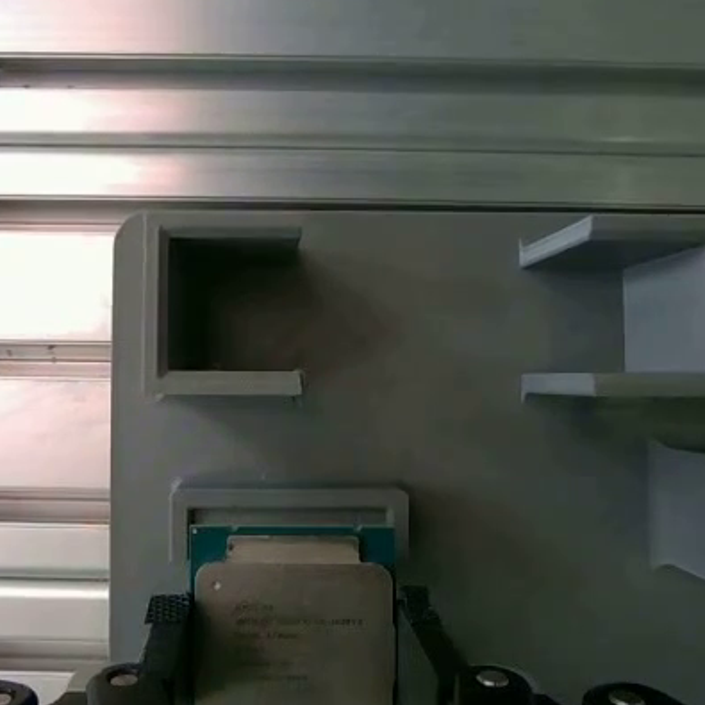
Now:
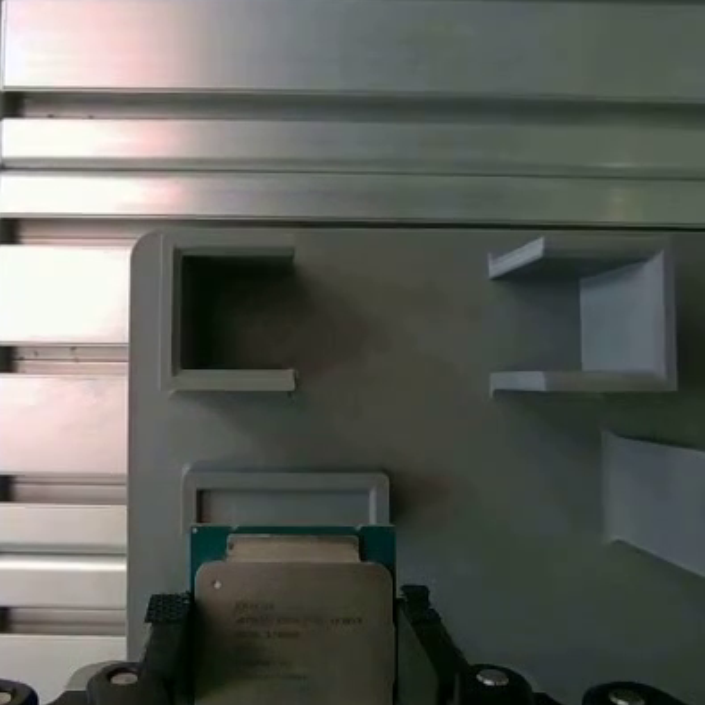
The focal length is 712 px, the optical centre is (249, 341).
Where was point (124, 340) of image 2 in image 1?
[106, 337]
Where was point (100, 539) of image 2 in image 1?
[79, 563]
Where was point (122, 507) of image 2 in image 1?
[104, 526]
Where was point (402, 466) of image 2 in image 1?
[423, 481]
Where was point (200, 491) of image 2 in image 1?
[192, 510]
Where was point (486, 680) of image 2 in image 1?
on the gripper
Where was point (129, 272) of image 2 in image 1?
[112, 260]
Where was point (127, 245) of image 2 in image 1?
[110, 230]
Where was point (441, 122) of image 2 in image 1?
[464, 92]
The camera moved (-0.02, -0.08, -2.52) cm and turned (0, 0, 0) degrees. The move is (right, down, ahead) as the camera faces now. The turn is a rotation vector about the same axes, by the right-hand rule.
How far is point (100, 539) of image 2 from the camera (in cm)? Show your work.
Same point in image 1: (79, 563)
Lens distortion: small
Corrected for the turn = (79, 563) rotated by (0, 0, 0) degrees = (79, 563)
Parallax in y = 563 - 539 = 24 px
Pixels from centre = 563 - 341 = 222 px
Depth = (focal length * move down - pixels from centre * move ahead) / parallax = (712 * (-0.08) - 222 * (-2.52)) / 24 = (-56.96 - (-559.44)) / 24 = 502.48 / 24 = 20.9 cm
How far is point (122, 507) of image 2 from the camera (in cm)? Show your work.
Same point in image 1: (104, 526)
Lens distortion: small
Corrected for the turn = (104, 526) rotated by (0, 0, 0) degrees = (104, 526)
Parallax in y = 526 - 507 = 19 px
Pixels from centre = 526 - 341 = 185 px
Depth = (focal length * move down - pixels from centre * move ahead) / parallax = (712 * (-0.08) - 185 * (-2.52)) / 19 = (-56.96 - (-466.2)) / 19 = 409.24 / 19 = 21.5 cm
